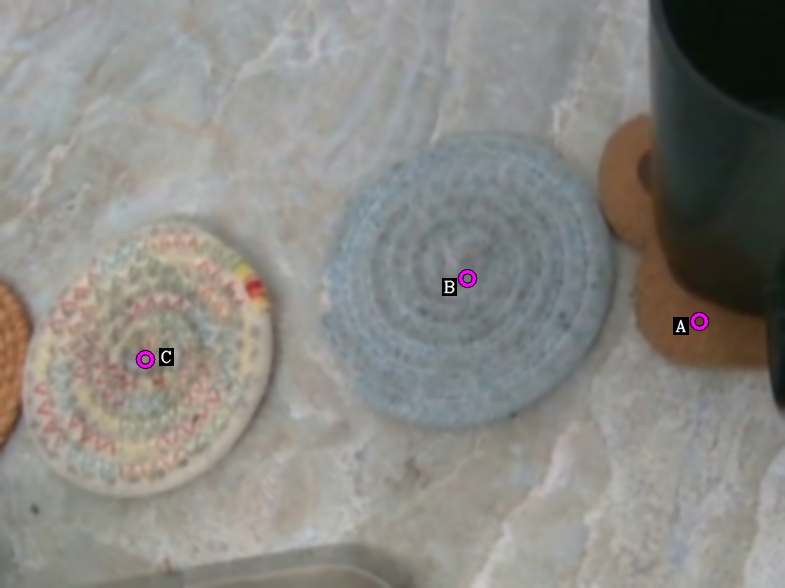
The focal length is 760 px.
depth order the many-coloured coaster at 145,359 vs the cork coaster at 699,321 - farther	many-coloured coaster
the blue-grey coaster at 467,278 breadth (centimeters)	10
